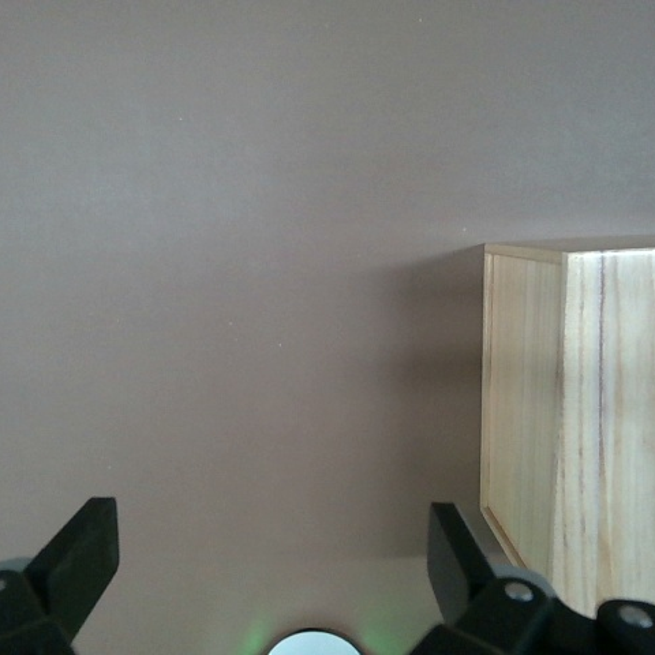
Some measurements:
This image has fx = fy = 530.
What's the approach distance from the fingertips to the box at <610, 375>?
0.273 m

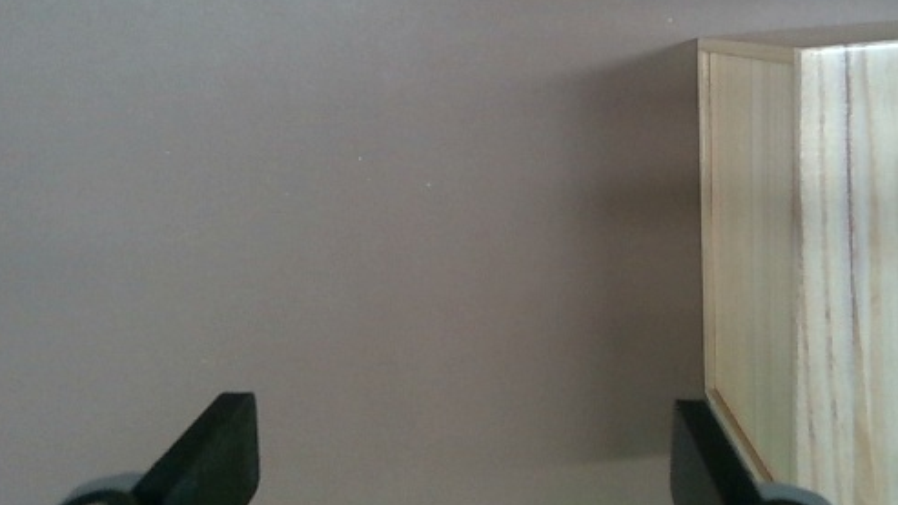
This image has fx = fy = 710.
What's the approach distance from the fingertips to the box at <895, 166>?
0.272 m

